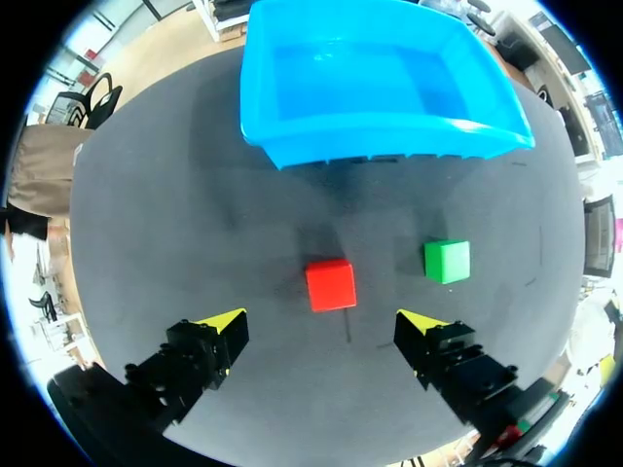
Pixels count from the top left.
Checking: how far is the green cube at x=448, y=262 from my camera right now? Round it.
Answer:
13 cm
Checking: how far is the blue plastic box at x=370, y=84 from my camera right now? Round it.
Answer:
15 cm
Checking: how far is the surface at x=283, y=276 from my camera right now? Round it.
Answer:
16 cm
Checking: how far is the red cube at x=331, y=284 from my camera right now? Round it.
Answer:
13 cm
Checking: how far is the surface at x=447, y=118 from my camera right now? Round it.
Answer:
8 cm
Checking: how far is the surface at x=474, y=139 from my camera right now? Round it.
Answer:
10 cm
